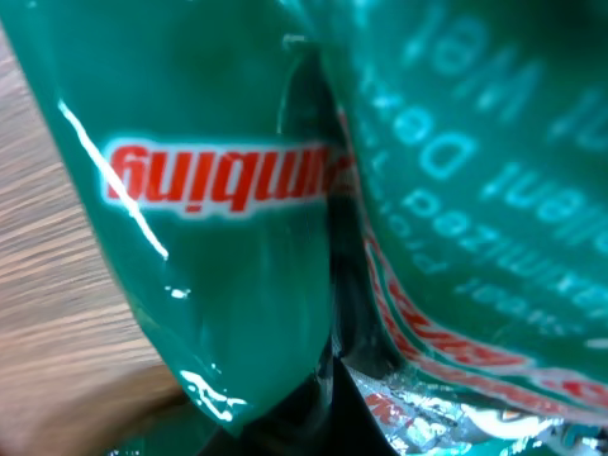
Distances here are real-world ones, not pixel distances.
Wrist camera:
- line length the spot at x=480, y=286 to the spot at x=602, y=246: 20 millimeters
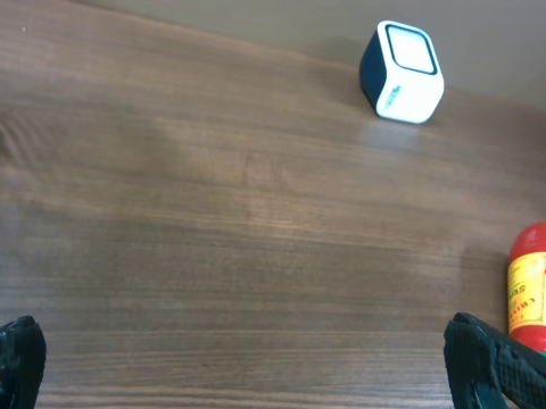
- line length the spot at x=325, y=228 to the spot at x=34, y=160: 249 millimeters
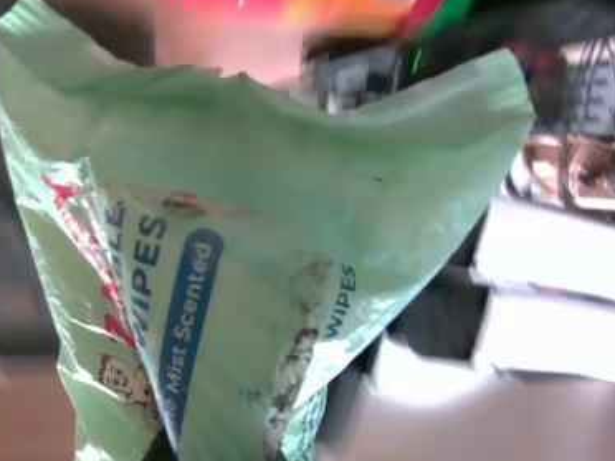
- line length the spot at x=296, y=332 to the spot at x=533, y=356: 358 millimeters
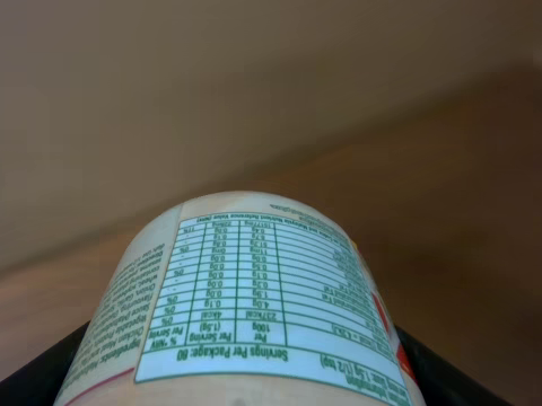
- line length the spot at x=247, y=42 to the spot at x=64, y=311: 215 millimeters
